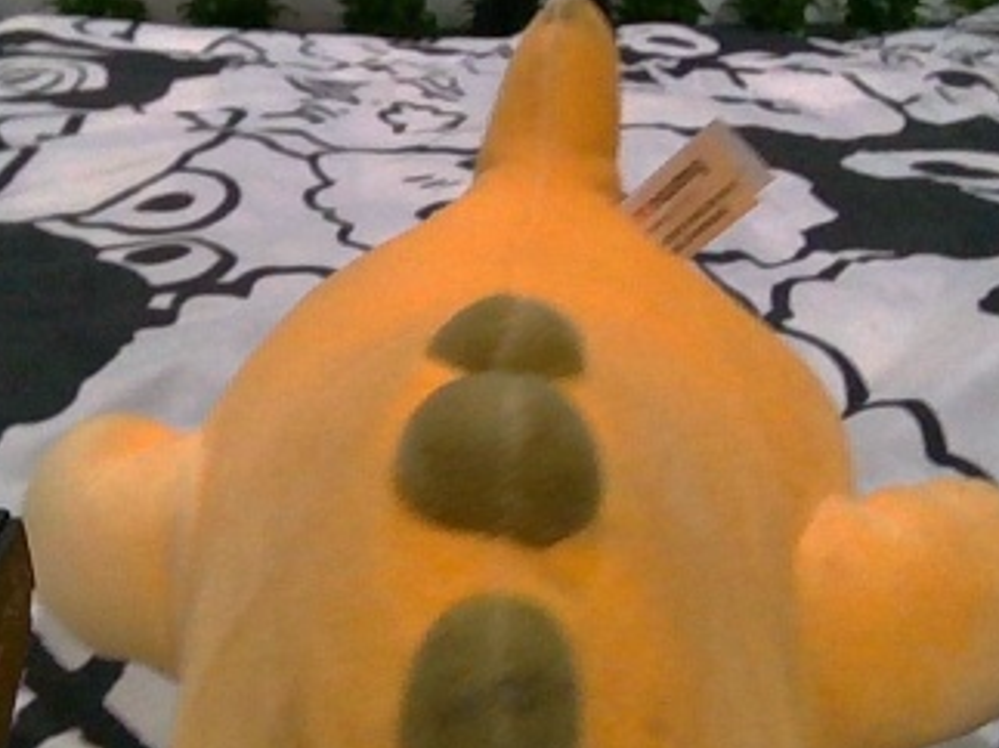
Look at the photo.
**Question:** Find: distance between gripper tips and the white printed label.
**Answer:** 20.4 cm

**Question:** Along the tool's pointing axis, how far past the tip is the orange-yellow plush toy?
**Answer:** 1.1 cm

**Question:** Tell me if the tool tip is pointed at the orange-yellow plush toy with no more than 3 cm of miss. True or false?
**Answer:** true

